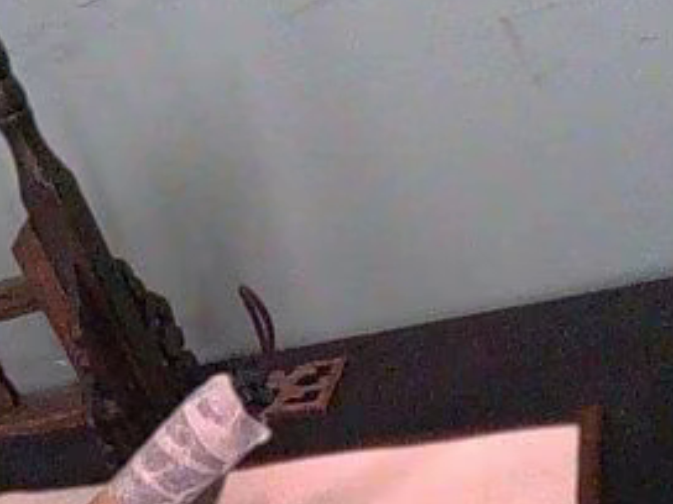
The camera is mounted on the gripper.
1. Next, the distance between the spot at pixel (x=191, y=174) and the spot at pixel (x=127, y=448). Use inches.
Close to 5.7 inches.
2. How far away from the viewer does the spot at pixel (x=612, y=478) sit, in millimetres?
Roughly 301 millimetres from the viewpoint.
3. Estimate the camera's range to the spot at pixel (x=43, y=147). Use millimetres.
It's 299 millimetres away.
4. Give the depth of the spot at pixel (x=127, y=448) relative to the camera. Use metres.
The camera is 0.311 metres from the spot at pixel (x=127, y=448).
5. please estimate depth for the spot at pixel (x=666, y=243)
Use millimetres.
Approximately 391 millimetres.
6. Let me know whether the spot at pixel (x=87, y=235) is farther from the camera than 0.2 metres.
yes
